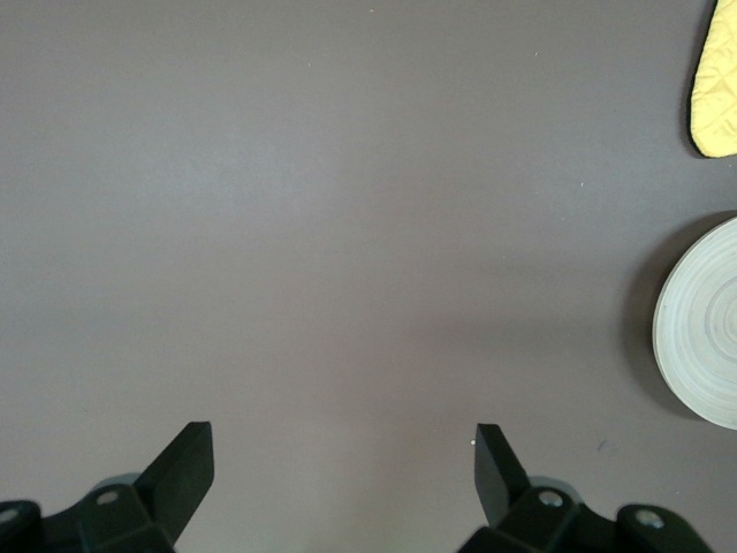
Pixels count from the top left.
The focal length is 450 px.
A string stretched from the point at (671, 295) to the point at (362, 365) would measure 430mm.
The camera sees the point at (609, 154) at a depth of 591mm.
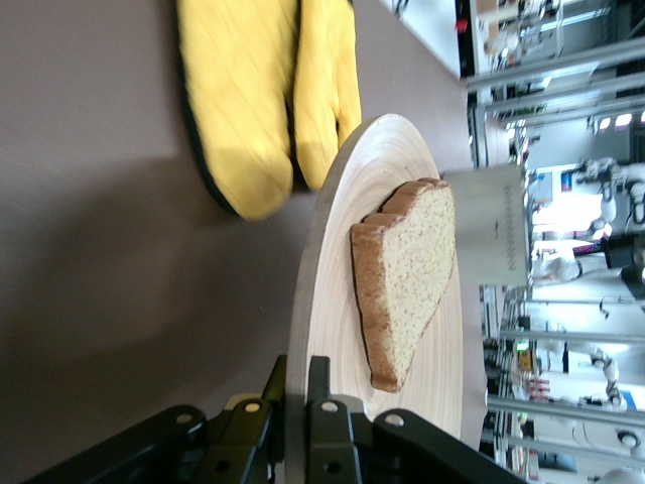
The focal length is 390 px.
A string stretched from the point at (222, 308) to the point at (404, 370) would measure 124mm.
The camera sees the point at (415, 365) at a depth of 305mm.
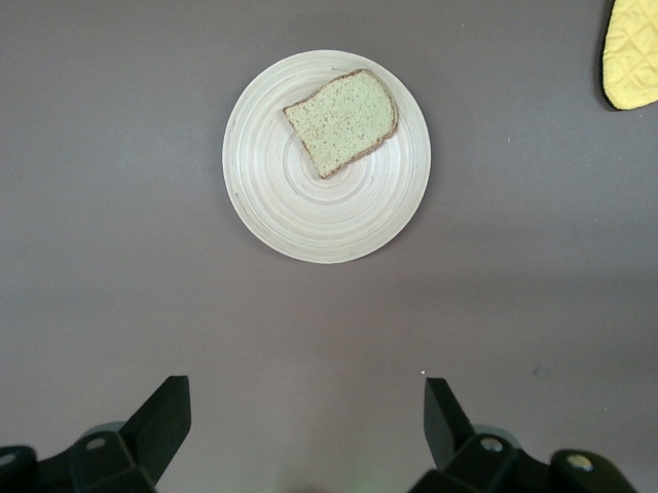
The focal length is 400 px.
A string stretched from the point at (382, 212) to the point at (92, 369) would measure 560mm.
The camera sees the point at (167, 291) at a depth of 653mm.
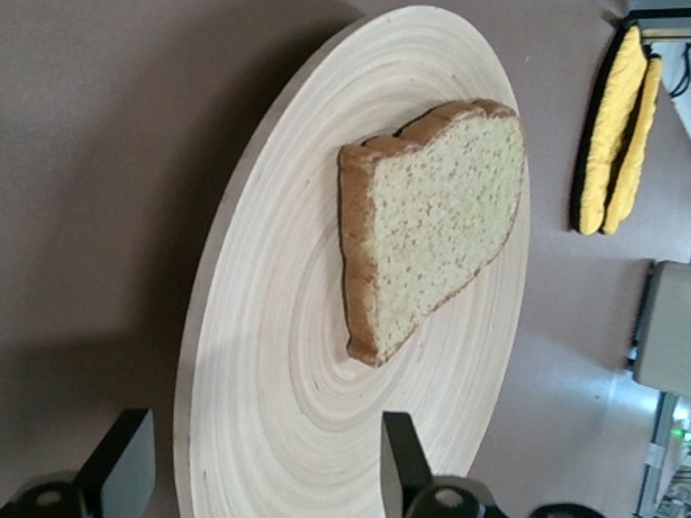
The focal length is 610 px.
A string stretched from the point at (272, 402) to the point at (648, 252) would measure 1082mm.
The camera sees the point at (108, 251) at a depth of 206mm.
